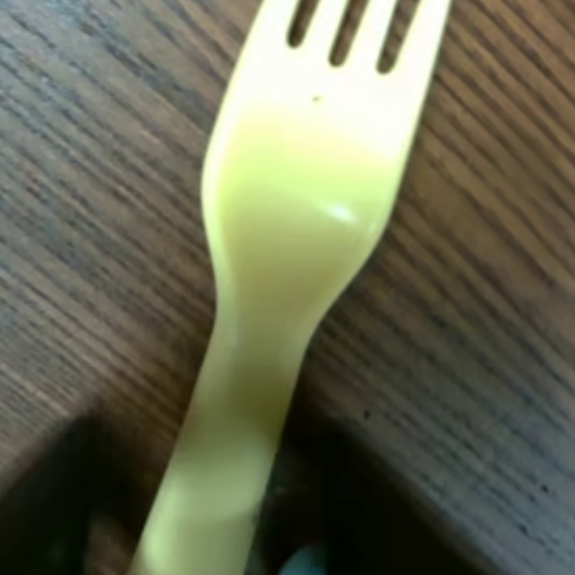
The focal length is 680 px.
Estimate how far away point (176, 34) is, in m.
0.093
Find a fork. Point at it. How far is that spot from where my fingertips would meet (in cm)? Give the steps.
Where the fingertips would meet: pixel (205, 450), depth ~ 9.5 cm
Fork: pixel (319, 117), depth ~ 9.2 cm
Forward = object depth - fingertip depth = 9.2 - 9.5 = -0.3 cm
Right of the fingertips ~ 1.5 cm
Down from the fingertips ~ -4.6 cm
Straight-line distance = sqrt(forward**2 + right**2 + down**2) = sqrt((-0.3)**2 + 1.5**2 + (-4.6)**2) = 4.8 cm
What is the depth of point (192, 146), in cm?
9.5
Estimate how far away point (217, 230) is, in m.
0.090
